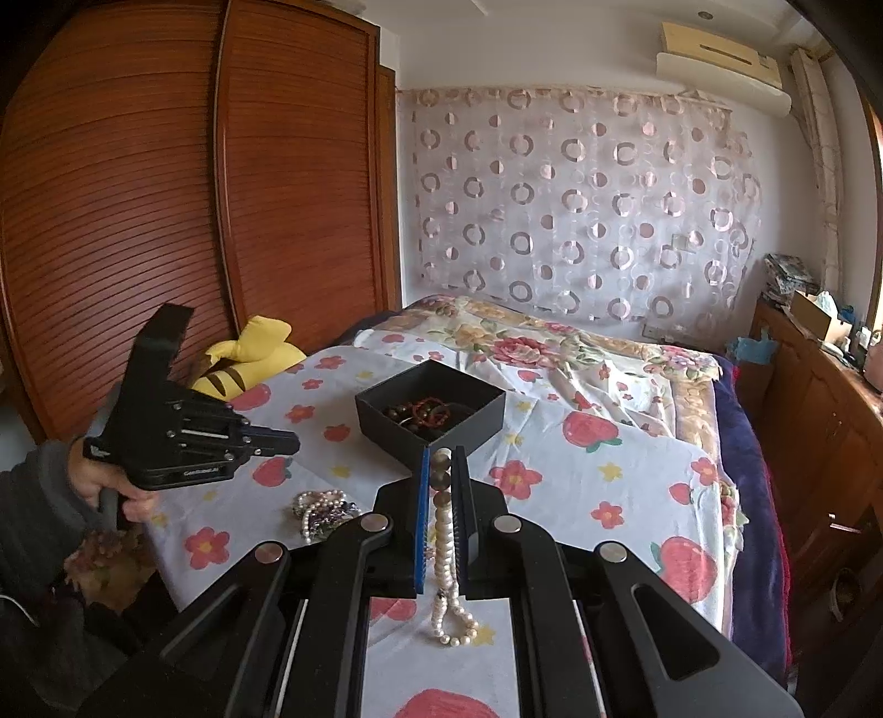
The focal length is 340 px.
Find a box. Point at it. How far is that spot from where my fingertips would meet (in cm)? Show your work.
Where the fingertips would meet: at (442, 466), depth ≈ 12.9 cm
Box: at (430, 377), depth ≈ 46.6 cm
Ahead = object depth − fingertip depth = 46.6 − 12.9 = 33.7 cm
Right of the fingertips ≈ -1.4 cm
Down from the fingertips ≈ -3.0 cm
Straight-line distance = √(ahead² + right² + down²) = √(33.7² + (-1.4)² + (-3.0)²) = 33.9 cm
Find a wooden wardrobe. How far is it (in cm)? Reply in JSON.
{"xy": [197, 153], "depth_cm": 61.0}
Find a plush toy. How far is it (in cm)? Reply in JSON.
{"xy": [259, 355], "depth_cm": 77.4}
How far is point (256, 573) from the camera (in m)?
0.055
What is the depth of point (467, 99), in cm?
167.0
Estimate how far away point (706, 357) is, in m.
1.059
